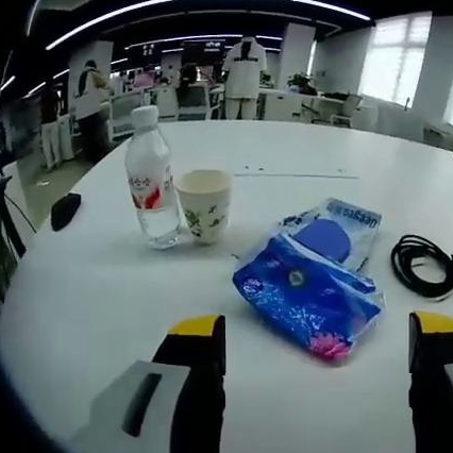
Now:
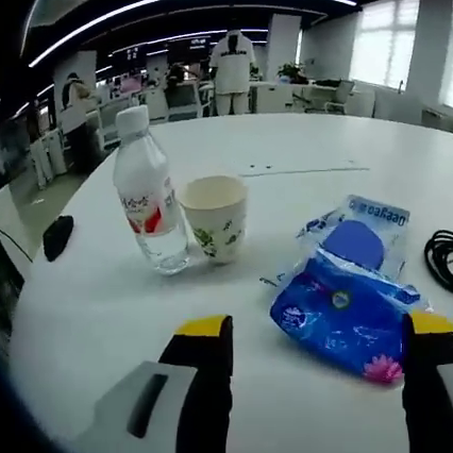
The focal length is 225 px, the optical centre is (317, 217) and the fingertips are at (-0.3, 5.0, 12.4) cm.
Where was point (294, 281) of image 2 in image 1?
[257, 257]
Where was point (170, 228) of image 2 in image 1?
[166, 206]
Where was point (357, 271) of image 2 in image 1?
[318, 259]
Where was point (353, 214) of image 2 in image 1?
[329, 215]
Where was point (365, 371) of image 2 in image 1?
[311, 345]
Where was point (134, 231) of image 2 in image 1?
[136, 206]
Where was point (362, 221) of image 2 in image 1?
[335, 221]
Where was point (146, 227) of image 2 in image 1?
[146, 203]
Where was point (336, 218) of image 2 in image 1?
[312, 216]
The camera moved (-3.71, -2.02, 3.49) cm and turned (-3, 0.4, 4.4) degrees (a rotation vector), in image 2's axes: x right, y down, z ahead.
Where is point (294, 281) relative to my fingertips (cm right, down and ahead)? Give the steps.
Match in image 1: (257, 257)
Lens distortion: small
Without the rotation = (257, 257) rotated by (3, -0.4, -4.4) degrees = (259, 250)
Parallax in x = 259 − 294 = -35 px
Pixels from centre = 259 − 317 = -58 px
Depth = (focal length × move right − pixels from centre × move ahead) ÷ parallax = (225 × (-3.71) − (-58) × 3.49) ÷ (-35) = (-834.75 − (-202.42)) ÷ (-35) = -632.33 ÷ (-35) = 18.1 cm
Right of the camera ≈ -1.9 cm
Down from the camera ≈ 5.3 cm
From the fingertips = (right, down, depth) − fingertips = (-1.9, 5.3, 18.1) − (-0.3, 5.0, 12.4) = (-1.6, 0.3, 5.7) cm
Is that point where the fingertips would close? no
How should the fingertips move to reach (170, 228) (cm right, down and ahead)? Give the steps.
Match in image 1: (166, 206)
Lens distortion: too large to triangulate
Depth ≈ 18.2 cm
Right of the camera ≈ -14.1 cm
Down from the camera ≈ 1.0 cm
From the fingertips = (right, down, depth) − fingertips = (-14.1, 1.0, 18.2) − (-0.3, 5.0, 12.4) = (-13.8, -4.0, 5.8) cm
Is that point where the fingertips would close? no
